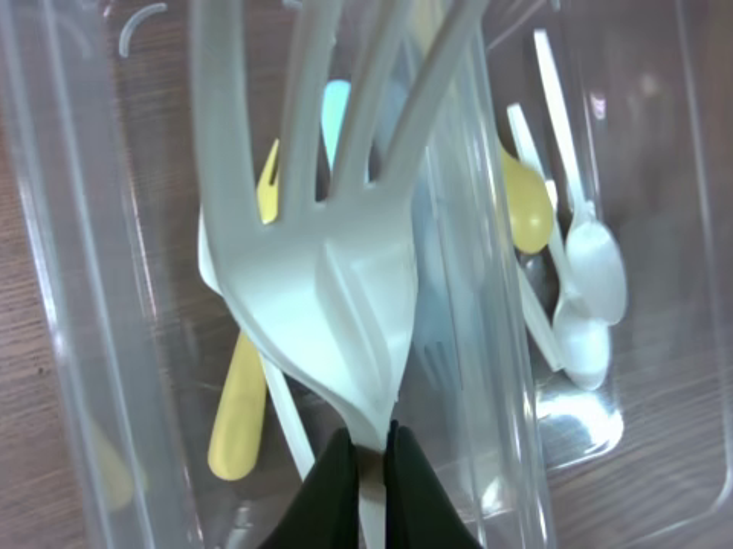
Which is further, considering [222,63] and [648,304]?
[648,304]

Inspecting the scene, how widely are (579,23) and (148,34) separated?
9.32 inches

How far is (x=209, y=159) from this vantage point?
23.2cm

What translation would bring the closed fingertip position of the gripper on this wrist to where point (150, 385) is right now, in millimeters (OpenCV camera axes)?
(-101, 17, 135)

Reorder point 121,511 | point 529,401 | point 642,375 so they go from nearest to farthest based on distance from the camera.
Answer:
1. point 121,511
2. point 529,401
3. point 642,375

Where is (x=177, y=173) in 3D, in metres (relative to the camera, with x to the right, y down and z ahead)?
(-0.088, -0.047, 0.232)

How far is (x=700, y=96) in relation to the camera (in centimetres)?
31.2

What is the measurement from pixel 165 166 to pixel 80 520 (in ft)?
0.541

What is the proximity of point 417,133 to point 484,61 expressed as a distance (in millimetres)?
61

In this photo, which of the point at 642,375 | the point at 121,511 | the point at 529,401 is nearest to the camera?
the point at 121,511

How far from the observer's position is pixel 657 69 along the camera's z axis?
303mm

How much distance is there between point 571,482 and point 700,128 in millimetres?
238

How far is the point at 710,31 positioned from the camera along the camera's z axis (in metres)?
0.314

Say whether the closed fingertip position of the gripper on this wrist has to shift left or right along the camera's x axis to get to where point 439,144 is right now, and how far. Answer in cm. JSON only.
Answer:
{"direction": "right", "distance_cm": 3.7}

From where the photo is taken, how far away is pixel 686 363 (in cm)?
31.0

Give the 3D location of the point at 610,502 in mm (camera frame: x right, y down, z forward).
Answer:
(148, 139, 296)

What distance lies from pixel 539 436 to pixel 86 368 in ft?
0.776

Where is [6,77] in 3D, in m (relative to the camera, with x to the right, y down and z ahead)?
(-0.155, -0.085, 0.215)

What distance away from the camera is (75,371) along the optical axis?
0.222 meters

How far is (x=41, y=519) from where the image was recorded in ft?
0.719

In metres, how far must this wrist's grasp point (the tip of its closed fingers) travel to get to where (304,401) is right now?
0.149

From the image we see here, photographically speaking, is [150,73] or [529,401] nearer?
[150,73]

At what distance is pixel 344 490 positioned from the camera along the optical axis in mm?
68

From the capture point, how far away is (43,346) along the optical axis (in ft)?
0.719

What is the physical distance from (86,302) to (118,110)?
0.088 meters

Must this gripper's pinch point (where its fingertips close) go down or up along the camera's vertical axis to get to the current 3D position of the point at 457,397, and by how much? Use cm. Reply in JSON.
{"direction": "down", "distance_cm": 3.1}

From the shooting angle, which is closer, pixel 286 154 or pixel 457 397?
pixel 286 154
